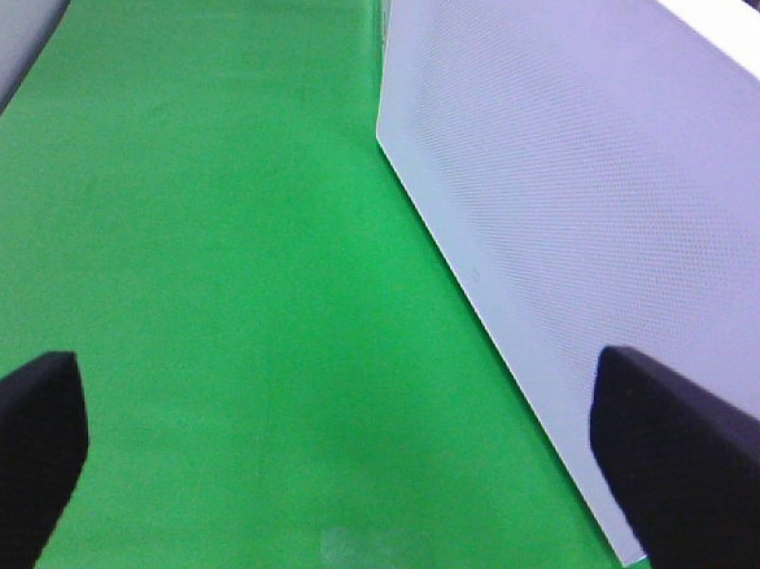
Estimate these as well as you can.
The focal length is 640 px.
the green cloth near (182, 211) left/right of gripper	left
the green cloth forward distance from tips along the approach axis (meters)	0.373
